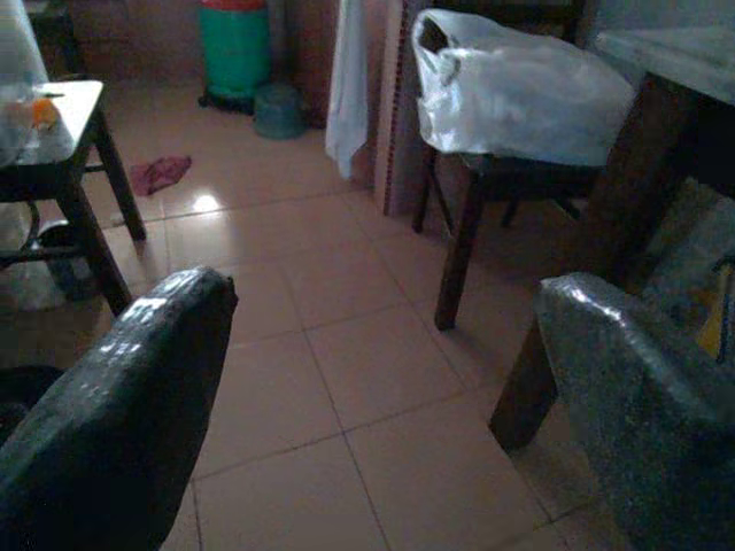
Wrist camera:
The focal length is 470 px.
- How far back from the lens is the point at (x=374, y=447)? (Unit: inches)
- Approximately 34.0 inches.
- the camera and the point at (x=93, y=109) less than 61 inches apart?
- Yes.
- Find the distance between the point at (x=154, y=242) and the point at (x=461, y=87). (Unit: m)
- Approximately 0.901 meters.
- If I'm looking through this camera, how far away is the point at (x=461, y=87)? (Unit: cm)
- Approximately 84.0 centimeters.
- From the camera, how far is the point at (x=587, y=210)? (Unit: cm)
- Approximately 56.5 centimeters.
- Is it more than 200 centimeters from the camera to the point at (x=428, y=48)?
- No.
